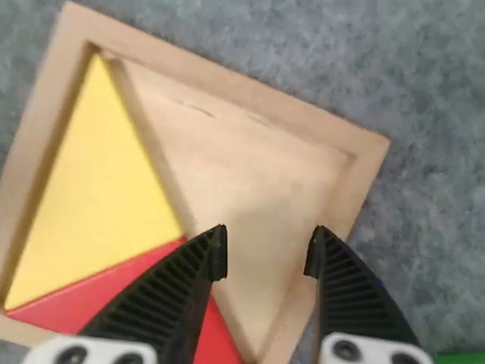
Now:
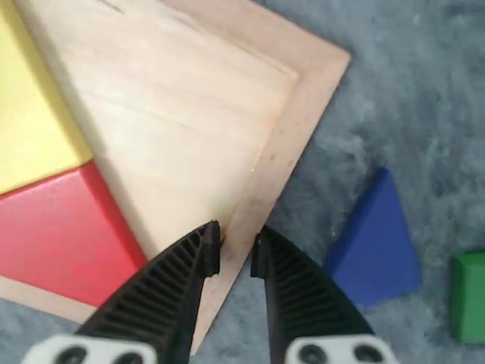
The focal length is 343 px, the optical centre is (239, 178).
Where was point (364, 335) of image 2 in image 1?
on the gripper
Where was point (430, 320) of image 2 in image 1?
out of view
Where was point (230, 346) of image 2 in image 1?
out of view
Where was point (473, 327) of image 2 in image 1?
out of view
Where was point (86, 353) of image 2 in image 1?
on the gripper
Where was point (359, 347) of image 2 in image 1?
on the gripper
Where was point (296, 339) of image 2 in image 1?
on the gripper
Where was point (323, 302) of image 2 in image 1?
on the gripper
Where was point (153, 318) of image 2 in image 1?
on the gripper
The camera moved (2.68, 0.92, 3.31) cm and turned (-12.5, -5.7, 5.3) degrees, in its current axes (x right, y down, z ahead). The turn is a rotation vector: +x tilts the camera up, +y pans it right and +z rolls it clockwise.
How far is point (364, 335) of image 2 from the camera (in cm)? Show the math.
In image 1: it moves with the camera, so can't triangulate
Depth ~ 8.0 cm
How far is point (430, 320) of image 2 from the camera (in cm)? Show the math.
In image 1: out of view, so can't triangulate
Depth ~ 14.4 cm
